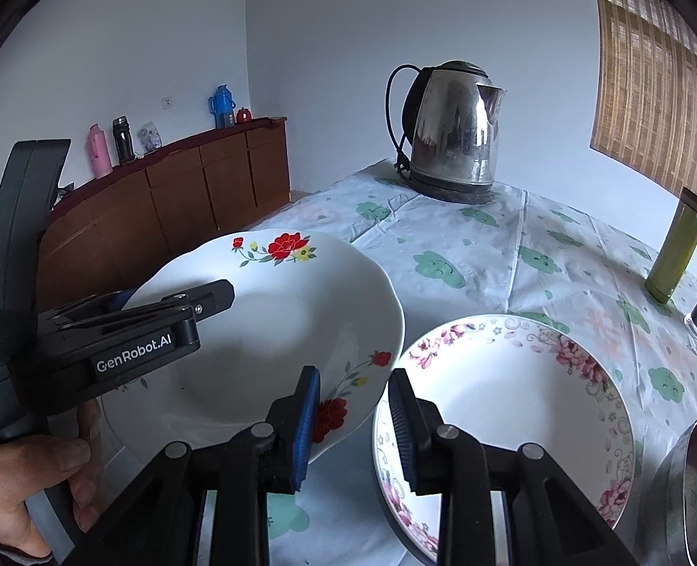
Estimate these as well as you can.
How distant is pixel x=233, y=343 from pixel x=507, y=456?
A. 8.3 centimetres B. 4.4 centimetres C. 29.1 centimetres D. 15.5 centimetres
D
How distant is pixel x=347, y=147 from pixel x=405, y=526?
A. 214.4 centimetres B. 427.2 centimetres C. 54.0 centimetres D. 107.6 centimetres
A
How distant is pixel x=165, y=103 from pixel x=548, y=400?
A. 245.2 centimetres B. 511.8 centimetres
A
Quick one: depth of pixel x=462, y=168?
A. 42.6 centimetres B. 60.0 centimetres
A
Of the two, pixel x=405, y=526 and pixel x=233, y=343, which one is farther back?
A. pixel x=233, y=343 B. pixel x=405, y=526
A
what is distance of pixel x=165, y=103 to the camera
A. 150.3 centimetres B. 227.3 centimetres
A
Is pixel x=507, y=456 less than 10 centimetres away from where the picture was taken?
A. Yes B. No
A
